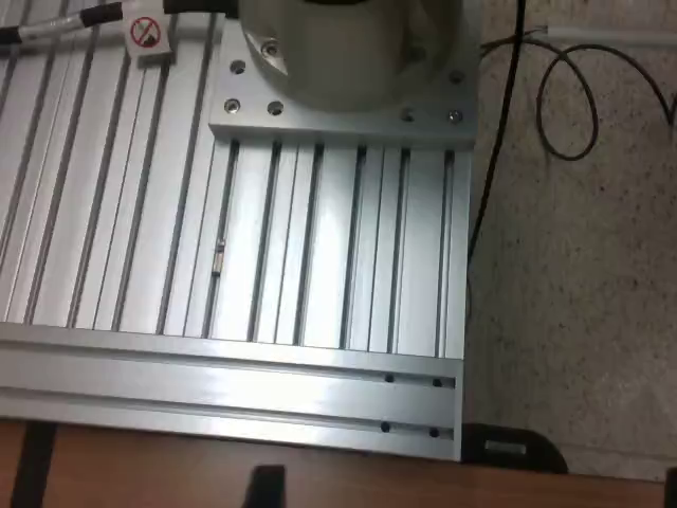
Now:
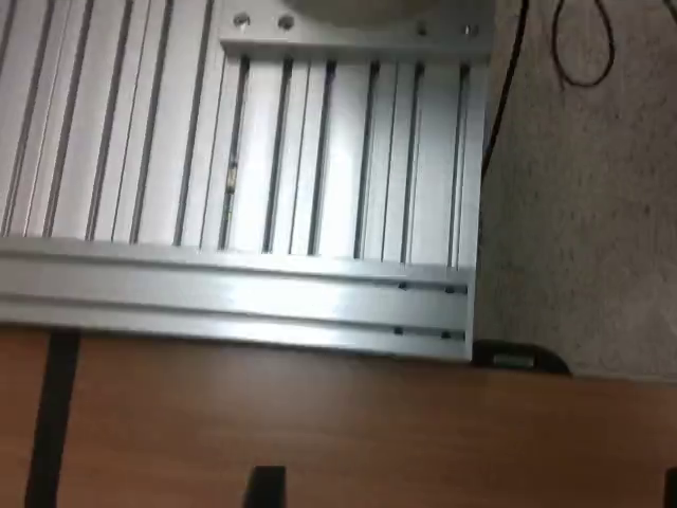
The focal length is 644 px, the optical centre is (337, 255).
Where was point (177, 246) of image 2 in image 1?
[159, 334]
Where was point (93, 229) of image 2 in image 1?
[75, 316]
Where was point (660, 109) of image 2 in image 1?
[645, 184]
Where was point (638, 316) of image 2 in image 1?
[630, 392]
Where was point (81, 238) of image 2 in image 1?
[63, 326]
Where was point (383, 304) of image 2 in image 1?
[369, 398]
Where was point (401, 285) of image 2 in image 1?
[388, 377]
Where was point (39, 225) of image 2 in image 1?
[20, 312]
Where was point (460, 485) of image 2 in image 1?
out of view
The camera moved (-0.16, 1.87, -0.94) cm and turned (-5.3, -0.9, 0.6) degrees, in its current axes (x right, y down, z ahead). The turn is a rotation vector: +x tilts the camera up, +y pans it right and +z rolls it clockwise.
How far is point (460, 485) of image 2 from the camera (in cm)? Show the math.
Same point in image 1: out of view, so can't triangulate
Depth ~ 43.7 cm
